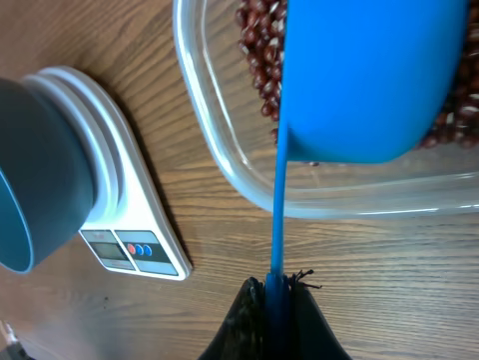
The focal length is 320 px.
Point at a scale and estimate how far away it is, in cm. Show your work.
Position in the image: (126, 231)
Edges: (55, 67), (147, 275)
Apparent size = √((147 − 55)² + (275 − 67)²) = 227 px
Real size ≈ 21.6 cm
Depth = focal length × real size ÷ apparent size = 320 × 21.6 ÷ 227 = 30.4 cm
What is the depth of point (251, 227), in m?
0.260
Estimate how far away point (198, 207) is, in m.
0.283
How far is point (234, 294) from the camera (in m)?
0.305
